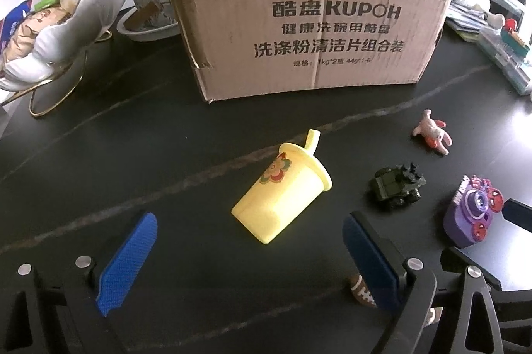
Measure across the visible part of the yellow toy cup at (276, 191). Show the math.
Real size ~ 5.7 cm
Opposite edges: (241, 223), (315, 158)
Size in pixels = sqrt((315 - 241)**2 + (223 - 158)**2) = 98 px
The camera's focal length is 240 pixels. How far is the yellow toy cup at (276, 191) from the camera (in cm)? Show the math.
Distance from the camera = focal length * real size / size in pixels = 240 * 5.7 / 98 = 14.0 cm
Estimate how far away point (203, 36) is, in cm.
15.8
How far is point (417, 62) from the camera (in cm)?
18.4
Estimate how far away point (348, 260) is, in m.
0.134
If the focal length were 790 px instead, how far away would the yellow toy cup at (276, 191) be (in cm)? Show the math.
Distance from the camera = focal length * real size / size in pixels = 790 * 5.7 / 98 = 45.9 cm
